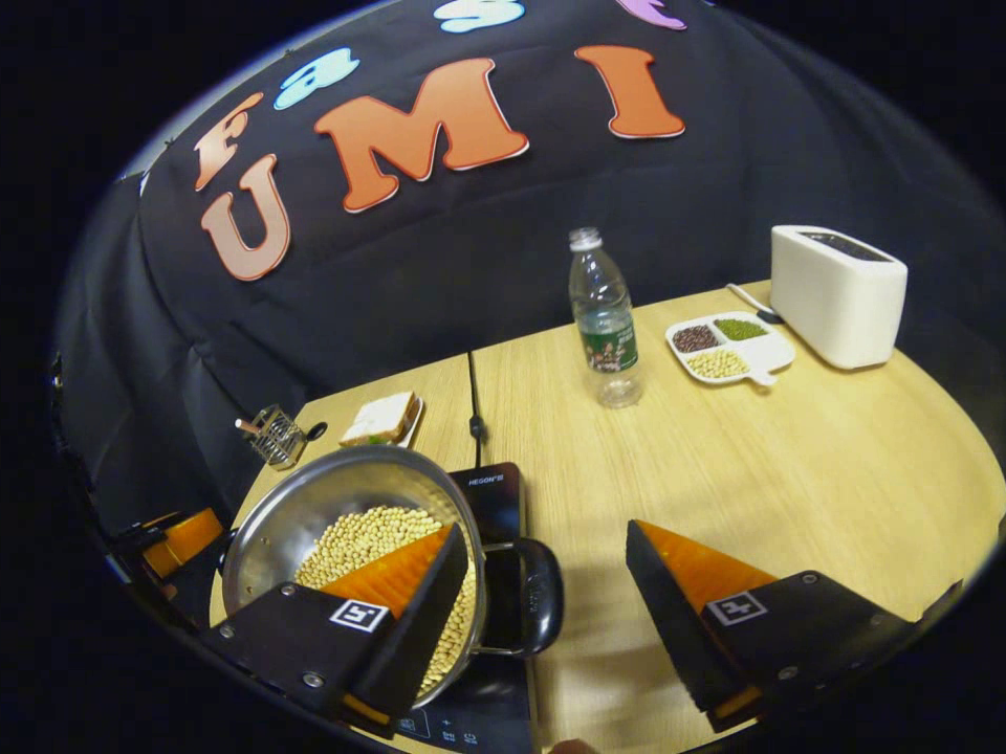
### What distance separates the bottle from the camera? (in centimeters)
30.1

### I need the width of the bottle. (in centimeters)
5.7

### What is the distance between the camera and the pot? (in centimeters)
24.4

